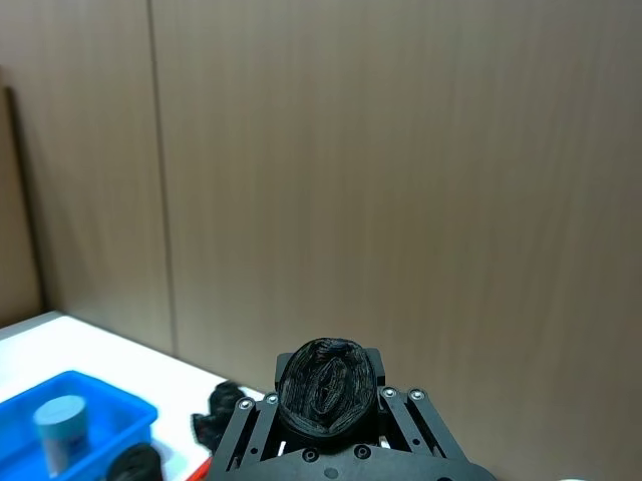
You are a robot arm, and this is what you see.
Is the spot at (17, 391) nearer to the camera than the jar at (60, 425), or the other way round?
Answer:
the jar at (60, 425)
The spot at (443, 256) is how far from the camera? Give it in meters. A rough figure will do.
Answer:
That's 0.43 meters.
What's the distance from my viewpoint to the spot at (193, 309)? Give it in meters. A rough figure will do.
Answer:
Close to 0.66 meters.
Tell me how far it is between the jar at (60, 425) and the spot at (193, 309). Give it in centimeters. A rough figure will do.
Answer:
Looks like 26 centimeters.
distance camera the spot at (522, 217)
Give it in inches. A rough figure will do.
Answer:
Roughly 15 inches from the viewpoint.
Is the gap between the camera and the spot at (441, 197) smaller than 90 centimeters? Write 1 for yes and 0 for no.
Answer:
1
